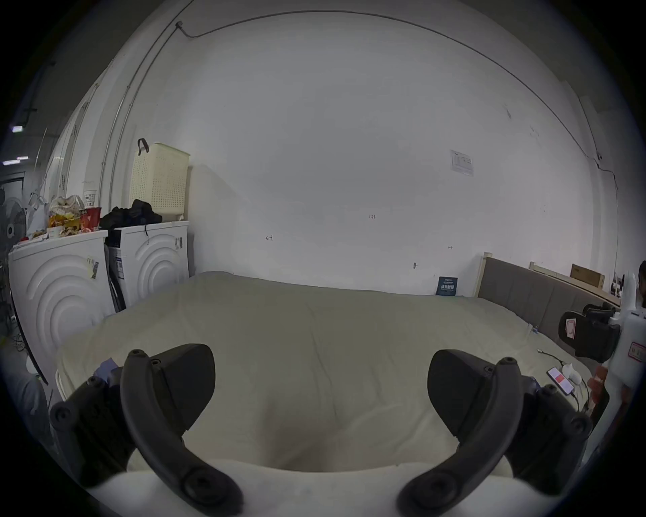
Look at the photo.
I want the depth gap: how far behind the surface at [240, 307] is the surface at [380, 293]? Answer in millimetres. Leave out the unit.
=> 393
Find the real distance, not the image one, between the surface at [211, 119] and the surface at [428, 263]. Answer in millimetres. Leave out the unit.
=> 1956
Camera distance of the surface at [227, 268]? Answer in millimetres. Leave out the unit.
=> 1265
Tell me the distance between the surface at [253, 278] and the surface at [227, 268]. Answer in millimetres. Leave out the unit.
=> 243
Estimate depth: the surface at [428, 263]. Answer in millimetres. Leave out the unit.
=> 1189
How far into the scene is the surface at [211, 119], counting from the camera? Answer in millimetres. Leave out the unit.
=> 1056
